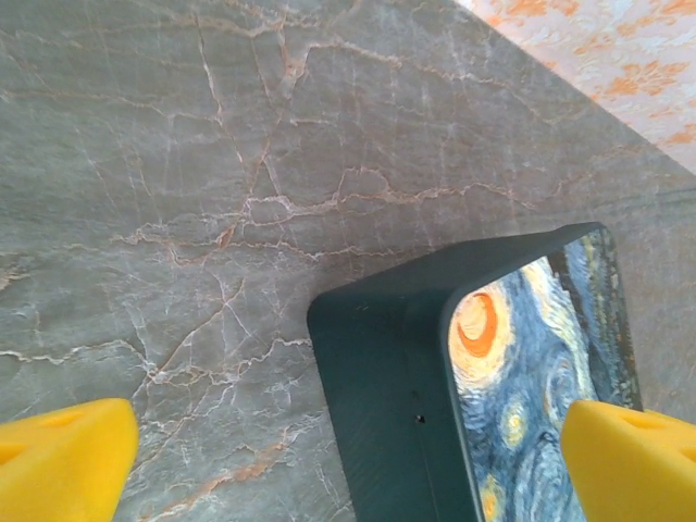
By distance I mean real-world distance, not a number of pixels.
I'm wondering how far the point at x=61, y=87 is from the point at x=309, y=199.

About 9 cm.

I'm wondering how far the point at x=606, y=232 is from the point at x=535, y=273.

About 6 cm.

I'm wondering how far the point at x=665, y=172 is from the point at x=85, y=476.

About 57 cm.

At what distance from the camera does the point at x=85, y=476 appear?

About 8 cm.

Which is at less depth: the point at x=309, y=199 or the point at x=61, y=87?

The point at x=61, y=87.

